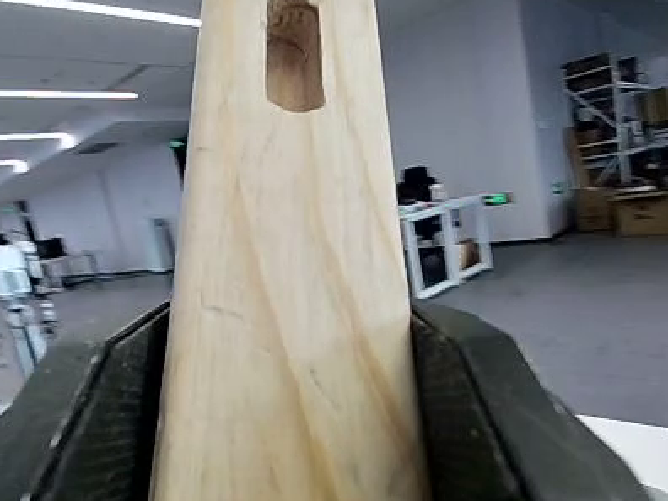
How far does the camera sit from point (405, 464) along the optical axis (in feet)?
0.227

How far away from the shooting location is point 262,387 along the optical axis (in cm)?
7.1

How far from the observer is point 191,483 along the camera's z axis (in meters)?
0.065

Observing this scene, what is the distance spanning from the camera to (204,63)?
0.091 metres

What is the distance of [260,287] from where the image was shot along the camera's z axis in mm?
76

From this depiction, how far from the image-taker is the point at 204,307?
0.074 m

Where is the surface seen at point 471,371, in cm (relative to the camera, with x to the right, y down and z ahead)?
(1.7, 1.5, 6.3)

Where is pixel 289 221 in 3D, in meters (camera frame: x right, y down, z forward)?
(-0.007, -0.004, 0.081)

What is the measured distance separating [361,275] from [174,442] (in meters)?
0.037

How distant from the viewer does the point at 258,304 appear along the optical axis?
75mm

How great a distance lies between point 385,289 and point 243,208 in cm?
2.6

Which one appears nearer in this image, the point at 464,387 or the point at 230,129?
the point at 464,387

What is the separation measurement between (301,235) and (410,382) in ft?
0.091

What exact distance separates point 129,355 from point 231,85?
0.049m

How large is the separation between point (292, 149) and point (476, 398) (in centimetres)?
4.9

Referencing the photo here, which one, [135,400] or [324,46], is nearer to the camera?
[135,400]

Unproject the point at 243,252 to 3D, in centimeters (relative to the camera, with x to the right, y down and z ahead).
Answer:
(-1.4, 0.0, 7.8)

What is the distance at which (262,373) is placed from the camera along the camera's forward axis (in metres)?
0.071

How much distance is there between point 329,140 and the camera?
89mm
